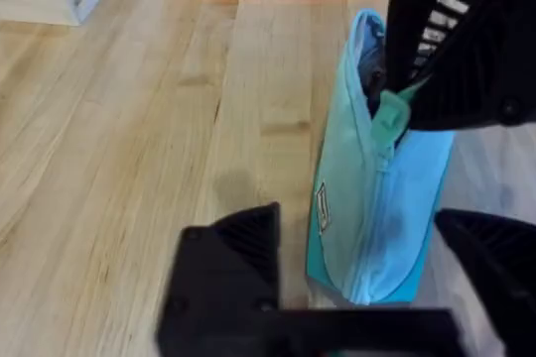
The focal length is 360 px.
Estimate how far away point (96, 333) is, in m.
0.244
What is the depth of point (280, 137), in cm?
33.5
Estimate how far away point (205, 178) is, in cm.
31.1
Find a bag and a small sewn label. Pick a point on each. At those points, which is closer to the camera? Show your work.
Bag: pixel (378, 179), depth ≈ 19.2 cm
Small sewn label: pixel (321, 194), depth ≈ 25.6 cm
Depths: 19.2 < 25.6
Closer: bag
